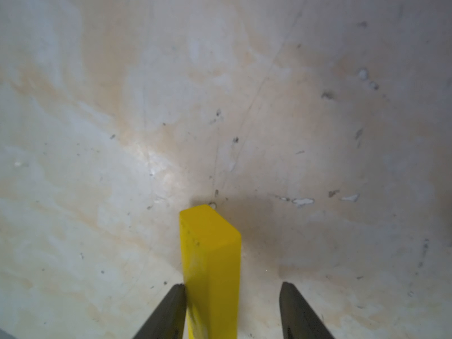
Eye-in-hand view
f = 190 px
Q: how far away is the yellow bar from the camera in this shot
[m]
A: 0.065
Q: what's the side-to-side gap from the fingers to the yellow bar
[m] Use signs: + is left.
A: +0.010
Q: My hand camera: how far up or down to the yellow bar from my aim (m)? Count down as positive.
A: -0.032
